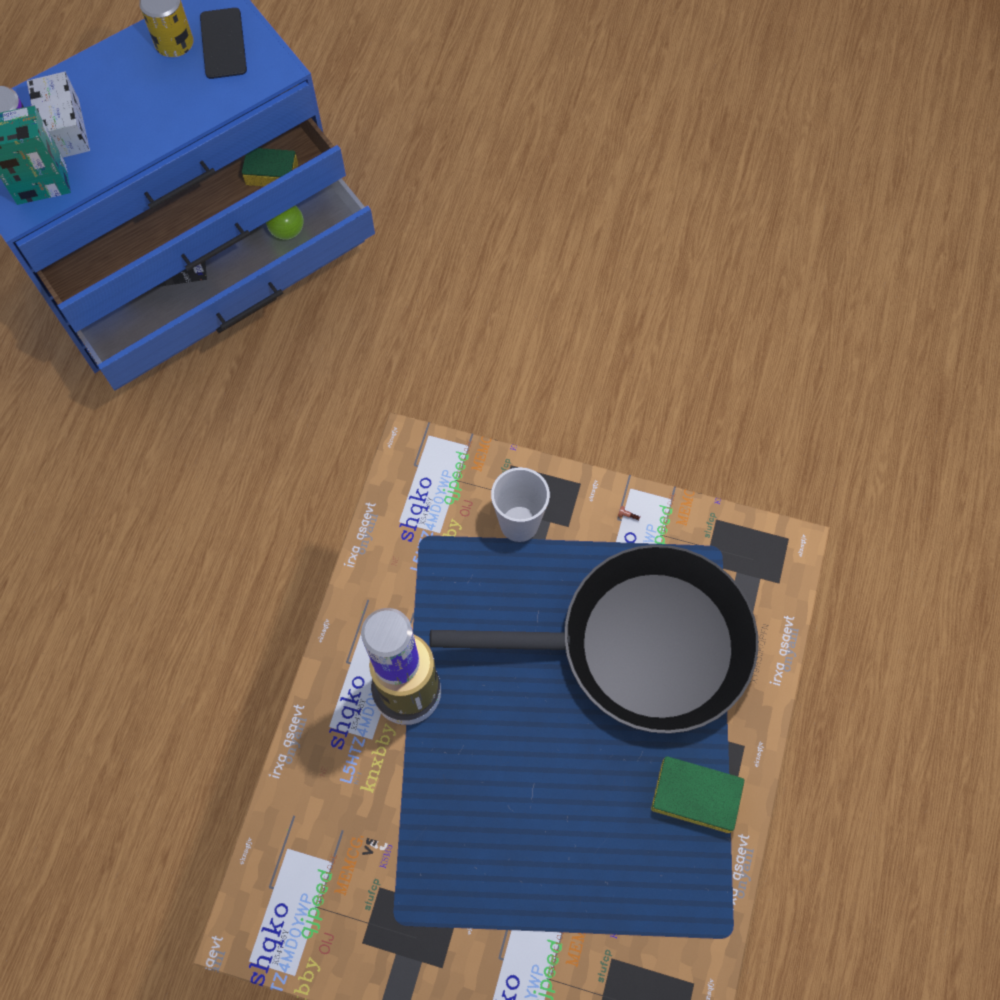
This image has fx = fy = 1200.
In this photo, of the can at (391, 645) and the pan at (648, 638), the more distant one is the pan.
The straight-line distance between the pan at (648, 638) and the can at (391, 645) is 0.42 m.
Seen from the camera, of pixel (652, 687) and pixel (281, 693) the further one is pixel (281, 693).
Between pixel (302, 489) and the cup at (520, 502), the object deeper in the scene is pixel (302, 489).
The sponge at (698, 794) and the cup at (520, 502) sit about 0.43 m from each other.
